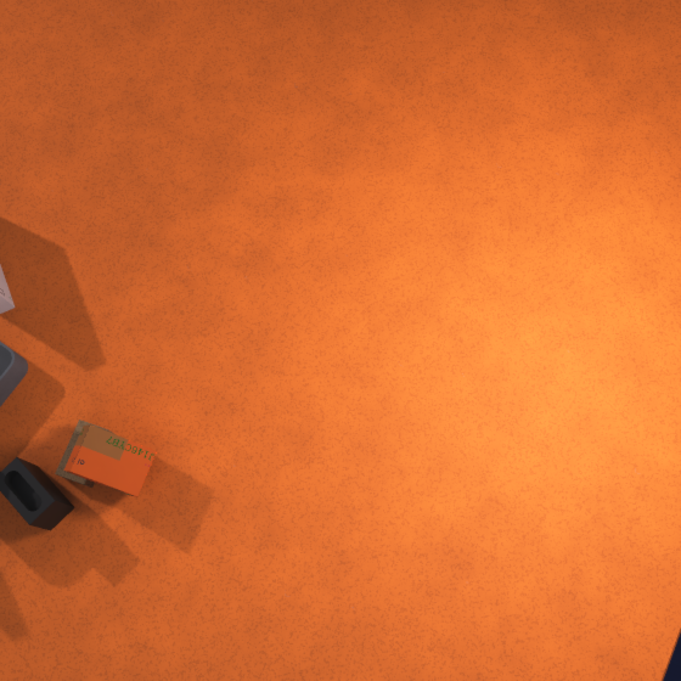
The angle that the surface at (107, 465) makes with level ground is 31°.
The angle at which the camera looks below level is 71°.
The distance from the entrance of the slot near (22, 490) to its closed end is 0.017 m.
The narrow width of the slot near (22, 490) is 0.017 m.
